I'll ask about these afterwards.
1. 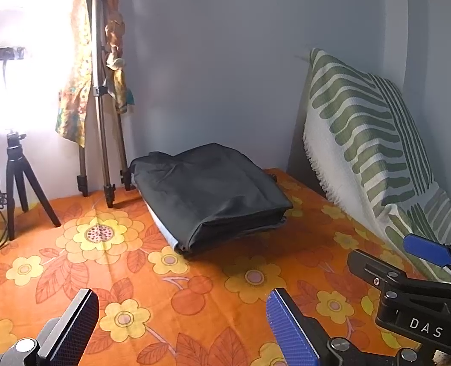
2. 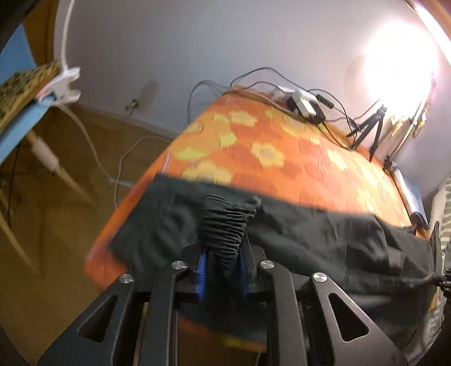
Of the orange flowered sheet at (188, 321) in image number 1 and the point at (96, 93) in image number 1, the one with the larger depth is the point at (96, 93) in image number 1.
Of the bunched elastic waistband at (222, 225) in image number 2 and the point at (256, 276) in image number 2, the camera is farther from the bunched elastic waistband at (222, 225) in image number 2.
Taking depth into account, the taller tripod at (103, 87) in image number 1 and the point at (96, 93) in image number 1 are 16 mm apart.
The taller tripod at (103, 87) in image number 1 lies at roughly 434 mm from the camera.
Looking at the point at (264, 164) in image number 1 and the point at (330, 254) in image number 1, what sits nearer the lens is the point at (330, 254) in image number 1.
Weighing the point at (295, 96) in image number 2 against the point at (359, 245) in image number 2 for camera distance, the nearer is the point at (359, 245) in image number 2.
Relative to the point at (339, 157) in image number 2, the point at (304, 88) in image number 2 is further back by 101 mm.
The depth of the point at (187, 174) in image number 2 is 222 mm.
